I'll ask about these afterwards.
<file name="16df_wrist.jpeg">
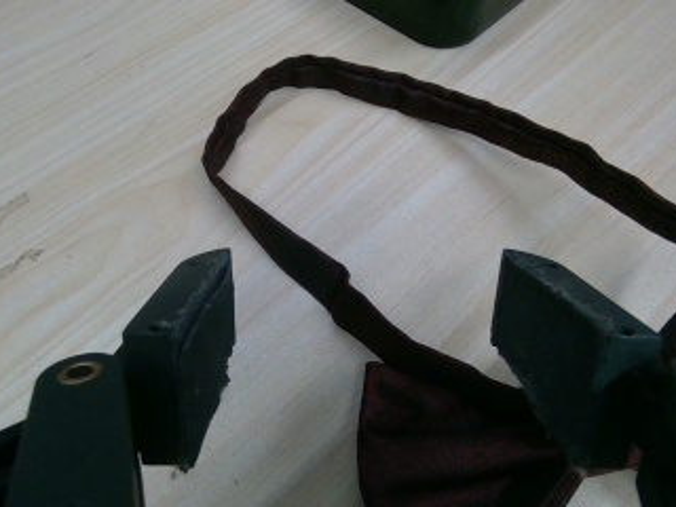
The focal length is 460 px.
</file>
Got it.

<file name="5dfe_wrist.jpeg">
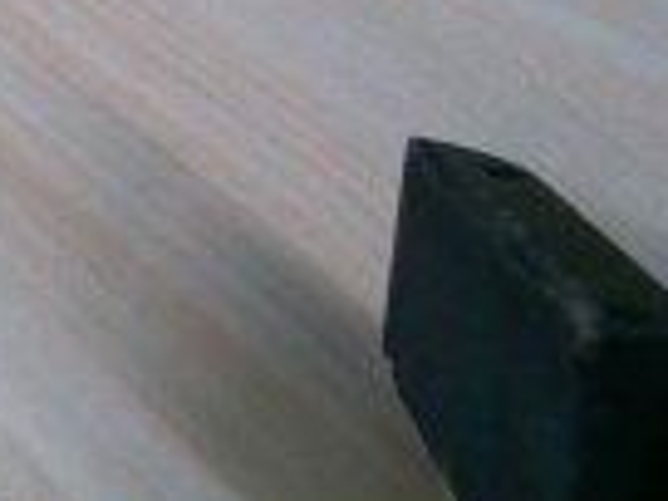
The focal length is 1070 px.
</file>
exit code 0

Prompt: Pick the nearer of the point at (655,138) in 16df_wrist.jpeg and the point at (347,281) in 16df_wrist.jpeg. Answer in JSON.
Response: {"estimate": "point at (347,281) in 16df_wrist.jpeg"}

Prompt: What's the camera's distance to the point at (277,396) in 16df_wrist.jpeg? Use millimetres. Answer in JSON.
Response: {"estimate_mm": 135}

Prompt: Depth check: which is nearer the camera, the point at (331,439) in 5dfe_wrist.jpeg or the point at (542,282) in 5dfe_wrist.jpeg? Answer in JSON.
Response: {"estimate": "point at (542,282) in 5dfe_wrist.jpeg"}

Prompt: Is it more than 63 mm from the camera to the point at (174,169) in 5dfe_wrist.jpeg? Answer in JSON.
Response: {"estimate": true}

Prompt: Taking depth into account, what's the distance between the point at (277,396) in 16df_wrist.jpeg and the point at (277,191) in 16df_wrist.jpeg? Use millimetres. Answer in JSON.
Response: {"estimate_mm": 73}

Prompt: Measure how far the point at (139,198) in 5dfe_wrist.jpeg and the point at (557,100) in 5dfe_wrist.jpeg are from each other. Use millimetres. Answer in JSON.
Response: {"estimate_mm": 53}

